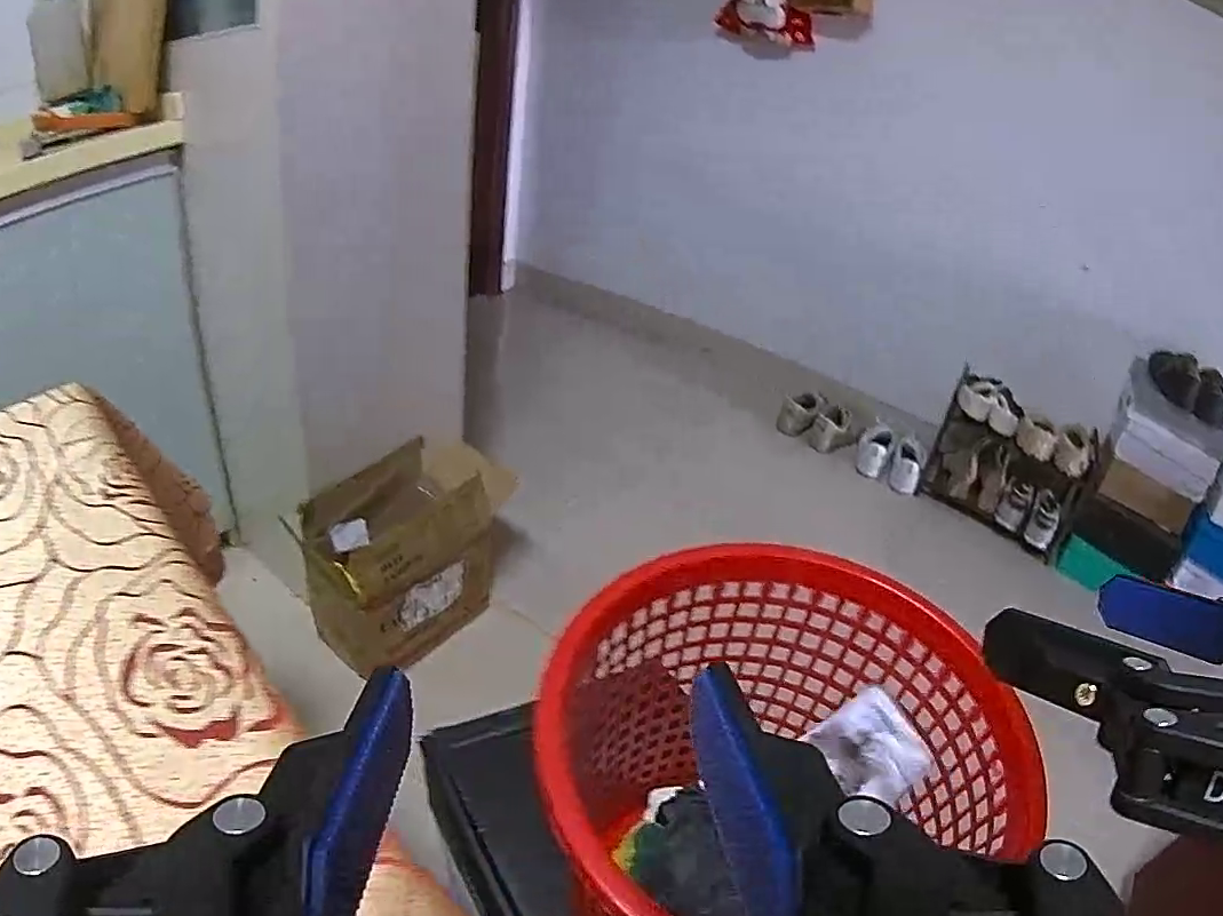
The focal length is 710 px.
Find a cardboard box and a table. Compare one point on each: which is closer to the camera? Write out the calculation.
Cardboard box: pixel (397, 551), depth: about 94.7 cm
Table: pixel (87, 575), depth: about 25.6 cm
Compare the depths: 25.6 < 94.7
Closer to the camera: table
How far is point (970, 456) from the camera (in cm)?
145.9
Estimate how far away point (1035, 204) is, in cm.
125.1
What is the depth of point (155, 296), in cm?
88.9
